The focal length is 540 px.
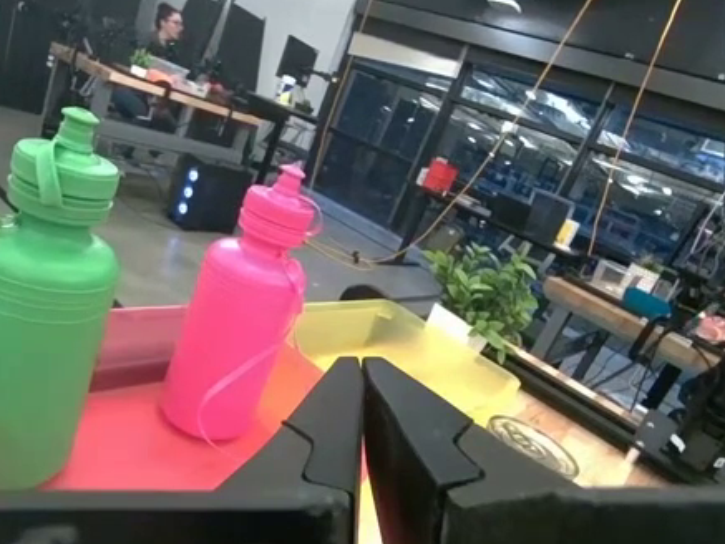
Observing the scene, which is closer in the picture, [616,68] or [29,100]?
[29,100]

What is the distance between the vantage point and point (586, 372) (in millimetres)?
2884

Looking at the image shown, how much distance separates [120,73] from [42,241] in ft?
10.525

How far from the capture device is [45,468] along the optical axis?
276mm

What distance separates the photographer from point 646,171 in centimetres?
432.4

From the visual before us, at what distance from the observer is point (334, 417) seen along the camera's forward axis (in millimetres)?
76

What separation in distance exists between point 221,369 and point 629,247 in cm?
456.4

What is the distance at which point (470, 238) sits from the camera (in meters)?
4.788

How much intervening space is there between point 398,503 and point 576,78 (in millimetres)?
5071

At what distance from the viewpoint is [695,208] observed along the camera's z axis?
13.652 feet

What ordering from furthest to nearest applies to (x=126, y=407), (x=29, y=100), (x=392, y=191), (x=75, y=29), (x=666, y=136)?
(x=392, y=191), (x=666, y=136), (x=29, y=100), (x=75, y=29), (x=126, y=407)

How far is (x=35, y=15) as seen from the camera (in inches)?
145.47

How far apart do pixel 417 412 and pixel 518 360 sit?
794 mm

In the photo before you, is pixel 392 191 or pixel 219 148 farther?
pixel 392 191

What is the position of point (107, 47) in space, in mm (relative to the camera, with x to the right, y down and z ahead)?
(-1581, -1392, 3211)

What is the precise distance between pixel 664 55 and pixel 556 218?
5.043ft

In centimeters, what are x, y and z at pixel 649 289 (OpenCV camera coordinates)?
(119.3, 7.4, 233.9)

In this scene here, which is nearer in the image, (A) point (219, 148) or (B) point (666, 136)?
(A) point (219, 148)

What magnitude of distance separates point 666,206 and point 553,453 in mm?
4357

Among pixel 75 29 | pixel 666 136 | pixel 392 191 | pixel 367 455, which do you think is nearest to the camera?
pixel 367 455

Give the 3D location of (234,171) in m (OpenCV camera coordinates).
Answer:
(-0.893, -0.698, 3.691)

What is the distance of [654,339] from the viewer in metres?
1.852

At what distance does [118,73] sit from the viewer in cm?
296.9
